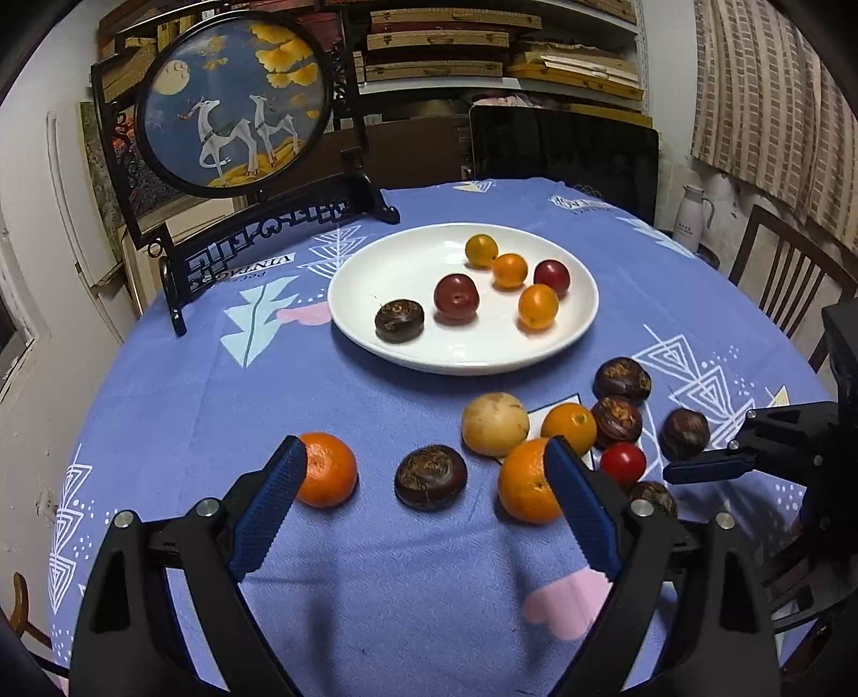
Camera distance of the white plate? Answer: 13.0 inches from the camera.
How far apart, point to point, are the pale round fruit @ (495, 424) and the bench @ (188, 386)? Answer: Looks like 11.2 inches.
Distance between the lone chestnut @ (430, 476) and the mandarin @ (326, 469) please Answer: Somewhere around 2.2 inches.
